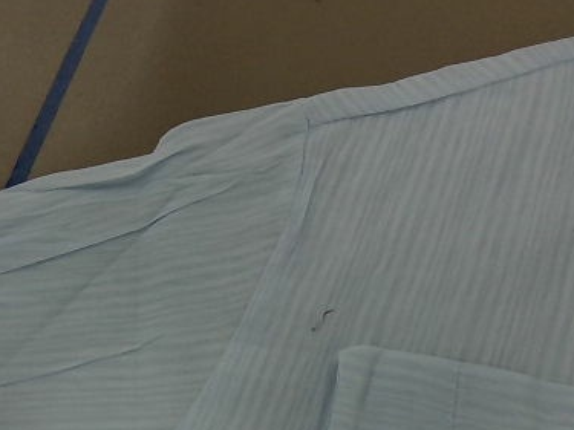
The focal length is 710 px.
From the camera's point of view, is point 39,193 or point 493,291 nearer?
point 493,291

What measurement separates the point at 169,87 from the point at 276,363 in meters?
0.154

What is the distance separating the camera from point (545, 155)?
307 millimetres

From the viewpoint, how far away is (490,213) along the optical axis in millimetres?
300

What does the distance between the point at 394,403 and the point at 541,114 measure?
0.142 metres

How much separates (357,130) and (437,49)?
0.183 ft

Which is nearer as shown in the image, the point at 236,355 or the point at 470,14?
the point at 236,355

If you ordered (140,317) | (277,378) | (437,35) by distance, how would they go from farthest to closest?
(437,35) > (140,317) > (277,378)

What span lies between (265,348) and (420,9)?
18.1 cm

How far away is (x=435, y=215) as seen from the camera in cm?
30.4

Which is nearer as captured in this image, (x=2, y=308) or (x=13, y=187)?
(x=2, y=308)

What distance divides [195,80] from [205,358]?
5.65 inches

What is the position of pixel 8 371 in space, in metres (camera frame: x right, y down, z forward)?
(-0.124, 0.069, 0.307)

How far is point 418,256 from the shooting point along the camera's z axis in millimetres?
298

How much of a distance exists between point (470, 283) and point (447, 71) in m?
0.104

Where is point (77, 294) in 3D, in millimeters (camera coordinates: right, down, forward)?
(-95, 36, 318)

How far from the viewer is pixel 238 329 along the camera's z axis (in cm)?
29.7

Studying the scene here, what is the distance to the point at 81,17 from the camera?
39.0cm

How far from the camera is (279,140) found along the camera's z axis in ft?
1.093

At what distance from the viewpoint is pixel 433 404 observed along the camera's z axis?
0.270m

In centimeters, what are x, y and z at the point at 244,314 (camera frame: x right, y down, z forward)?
(-1.8, 4.2, 29.9)

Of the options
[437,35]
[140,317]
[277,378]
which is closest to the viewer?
[277,378]

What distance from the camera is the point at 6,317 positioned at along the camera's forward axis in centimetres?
31.9
